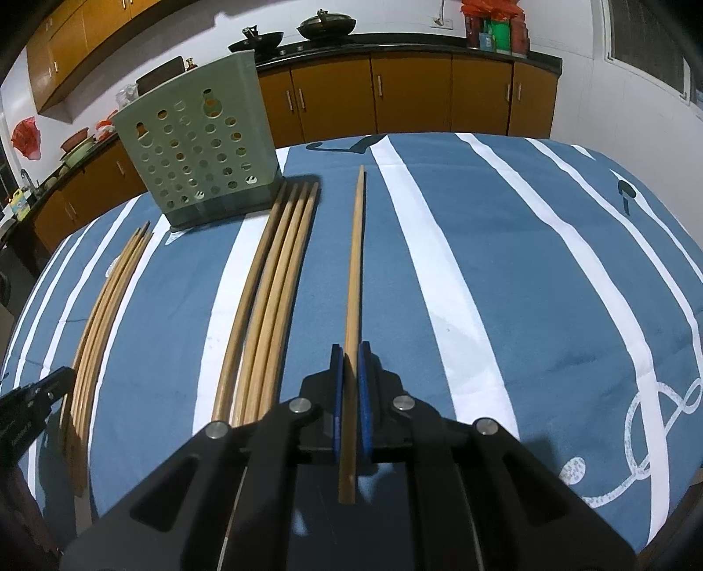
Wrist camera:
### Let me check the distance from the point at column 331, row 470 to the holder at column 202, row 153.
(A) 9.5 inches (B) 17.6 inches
(A)

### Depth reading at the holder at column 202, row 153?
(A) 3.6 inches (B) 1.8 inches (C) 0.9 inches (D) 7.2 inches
(D)

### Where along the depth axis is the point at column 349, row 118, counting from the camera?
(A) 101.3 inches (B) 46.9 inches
(B)

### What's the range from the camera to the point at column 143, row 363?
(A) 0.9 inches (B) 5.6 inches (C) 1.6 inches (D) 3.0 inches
(B)

